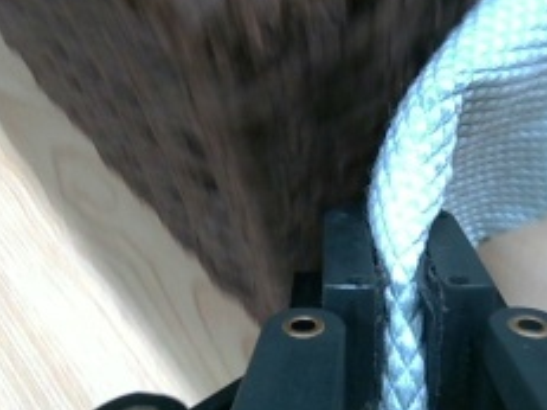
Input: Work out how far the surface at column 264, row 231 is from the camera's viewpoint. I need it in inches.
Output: 4.0
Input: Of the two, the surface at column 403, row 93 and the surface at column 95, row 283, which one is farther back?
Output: surface at column 95, row 283
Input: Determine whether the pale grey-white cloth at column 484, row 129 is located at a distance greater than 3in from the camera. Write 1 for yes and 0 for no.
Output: 1
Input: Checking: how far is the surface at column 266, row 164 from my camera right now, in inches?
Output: 3.6
